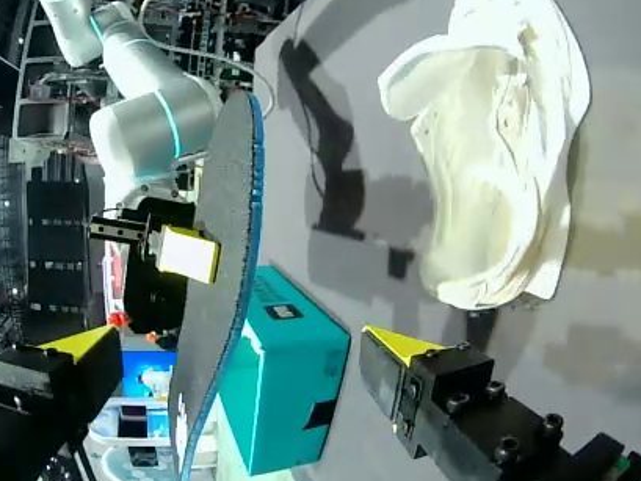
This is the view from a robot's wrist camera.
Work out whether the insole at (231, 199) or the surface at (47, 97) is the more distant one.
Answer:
The surface at (47, 97) lies farther out.
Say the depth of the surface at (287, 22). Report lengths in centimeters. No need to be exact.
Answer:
It's about 68 centimeters away.
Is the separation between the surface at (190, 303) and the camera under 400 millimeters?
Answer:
Yes.
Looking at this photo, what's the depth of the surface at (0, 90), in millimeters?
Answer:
I'd say 3024 millimeters.
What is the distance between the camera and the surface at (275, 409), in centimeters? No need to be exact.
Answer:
About 46 centimeters from the camera.
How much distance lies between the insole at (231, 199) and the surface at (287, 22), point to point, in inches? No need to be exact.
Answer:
Somewhere around 29 inches.
